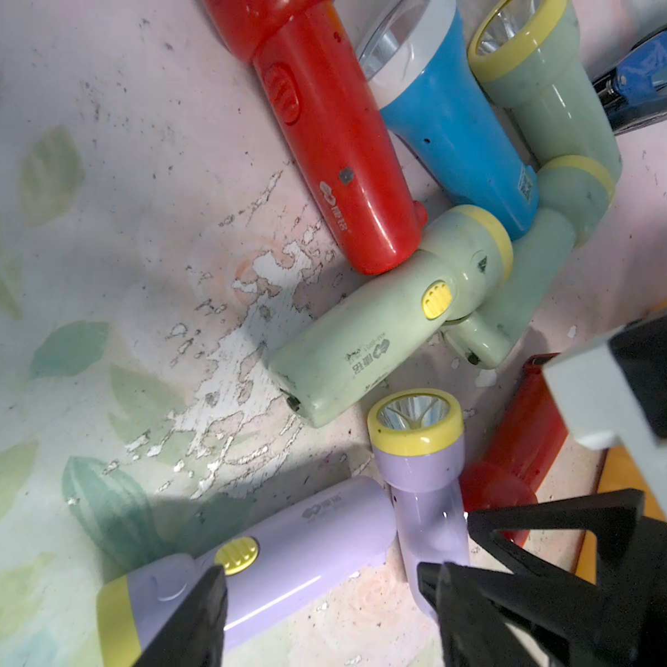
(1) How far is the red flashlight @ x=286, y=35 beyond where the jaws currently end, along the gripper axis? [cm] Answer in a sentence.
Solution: The axial distance from the jaws to the red flashlight @ x=286, y=35 is 9.3 centimetres.
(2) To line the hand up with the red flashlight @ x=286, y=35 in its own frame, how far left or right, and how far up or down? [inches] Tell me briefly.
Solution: It's 0.6 inches to the left and 4.8 inches up.
